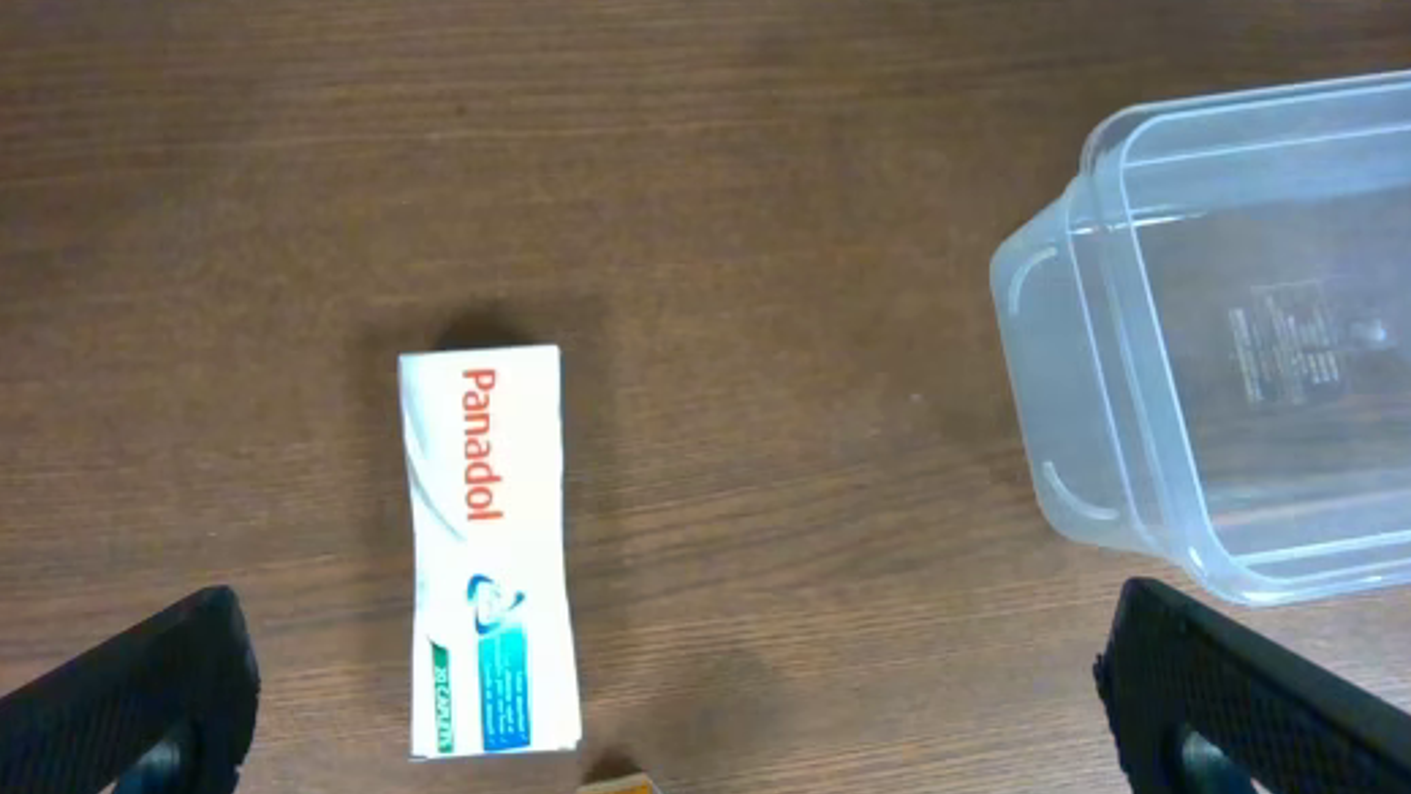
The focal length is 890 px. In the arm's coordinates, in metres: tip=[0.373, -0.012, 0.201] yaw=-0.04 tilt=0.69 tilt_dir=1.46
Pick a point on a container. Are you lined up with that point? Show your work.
Container: pixel (1273, 289)
Going straight down, the gripper lands at: (643, 559)
Error right in the picture: about 0.240 m
Error up in the picture: about 0.103 m
Picture right, in the arm's axes = (cos(yaw), sin(yaw)) = (cos(-0.04), sin(-0.04)) = (0.999, -0.040)
Picture up, in the arm's axes = (-sin(yaw), cos(yaw)) = (0.040, 0.999)
Move = error right * picture right + error up * picture up = 0.240 * (0.999, -0.040) + 0.103 * (0.040, 0.999) = (0.244, 0.093) m
Target = tip + move = (0.373, -0.012) + (0.244, 0.093) = (0.617, 0.081) m
Length of the move = sqrt(0.244^2 + 0.093^2) = 0.261 m
Lined up (within 0.02 m)? 0.261 >= 0.02, so no
